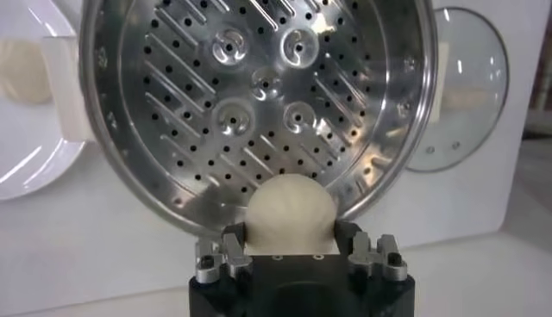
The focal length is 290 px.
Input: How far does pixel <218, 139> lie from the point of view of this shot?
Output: 12.2 in
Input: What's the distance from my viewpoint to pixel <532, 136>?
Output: 48.5 in
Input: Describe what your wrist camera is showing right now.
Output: A black gripper holds a pale, round bun-like item at the edge of a metal steamer pot with holes in its base, with a white plate on one side and a glass lid on the other.
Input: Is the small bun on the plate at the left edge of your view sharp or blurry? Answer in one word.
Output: Blurry.
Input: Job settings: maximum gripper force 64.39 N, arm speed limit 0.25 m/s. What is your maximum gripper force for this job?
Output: 64.39 N.
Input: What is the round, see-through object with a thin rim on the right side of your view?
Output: It is a glass lid.
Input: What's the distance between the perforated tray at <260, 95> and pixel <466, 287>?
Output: 18.7 in
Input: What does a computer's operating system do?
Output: It manages the computer's hardware and lets other programs run on it.
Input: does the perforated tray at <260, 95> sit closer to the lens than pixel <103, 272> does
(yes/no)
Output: yes
